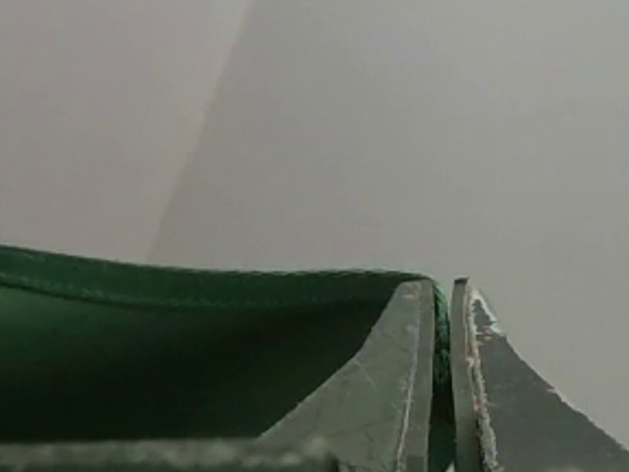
Operator: Next: point column 156, row 234 or point column 302, row 73, which is closer to the camera?
[1] point column 156, row 234 [2] point column 302, row 73
Robot: 2
Operator: Compared with point column 592, row 328, is point column 103, row 121 closer to the camera?
[1] Yes [2] No
Robot: 2
Operator: Say the depth of point column 603, row 95.
[1] 65.6 cm [2] 46.5 cm [3] 32.9 cm
Robot: 1
Operator: what is distance between point column 103, row 121 and point column 302, row 73
[1] 40.9 cm [2] 9.8 cm [3] 83.6 cm [4] 20.0 cm
Robot: 4
Operator: For this image, is point column 103, row 234 less than 60 cm away from the camera?
[1] Yes [2] No
Robot: 2
